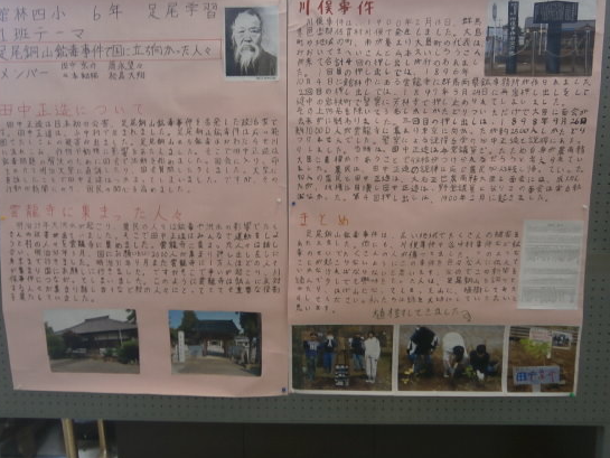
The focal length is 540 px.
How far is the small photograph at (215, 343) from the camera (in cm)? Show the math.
Endpoints: (170, 343), (261, 343)
Actual size ≈ 25.3 cm
Size in the image = 261 - 170 = 91 px
Depth = focal length * actual size / size in the image = 540 * 25.3 / 91 = 150.1 cm
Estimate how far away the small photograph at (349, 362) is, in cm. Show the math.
Endpoints: (292, 356), (392, 356)
Actual size ≈ 27.8 cm
Size in the image = 392 - 292 = 100 px
Depth = focal length * actual size / size in the image = 540 * 27.8 / 100 = 150.1 cm
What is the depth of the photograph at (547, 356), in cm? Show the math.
Endpoints: (507, 360), (577, 360)
Actual size ≈ 18.9 cm
Size in the image = 577 - 507 = 70 px
Depth = focal length * actual size / size in the image = 540 * 18.9 / 70 = 145.8 cm
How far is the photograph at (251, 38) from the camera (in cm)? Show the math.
Endpoints: (250, 7), (250, 77)
Actual size ≈ 18.2 cm
Size in the image = 77 - 7 = 70 px
Depth = focal length * actual size / size in the image = 540 * 18.2 / 70 = 140.4 cm
